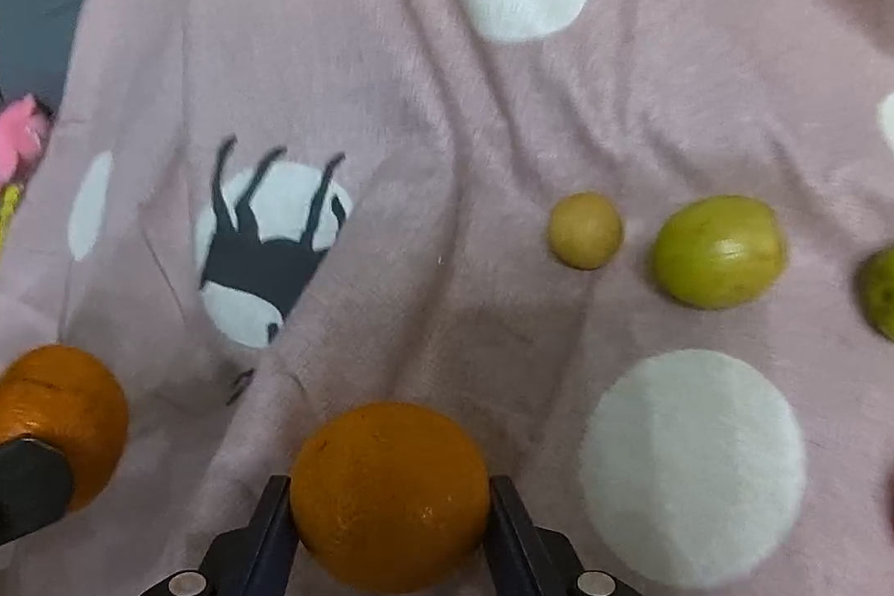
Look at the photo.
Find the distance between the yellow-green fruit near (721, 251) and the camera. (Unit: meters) 0.123 m
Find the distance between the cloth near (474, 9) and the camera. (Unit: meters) 0.154 m
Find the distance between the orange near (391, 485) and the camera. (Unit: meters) 0.096 m
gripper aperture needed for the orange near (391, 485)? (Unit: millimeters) 42 mm
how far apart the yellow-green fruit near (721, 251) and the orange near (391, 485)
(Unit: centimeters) 11.4 cm
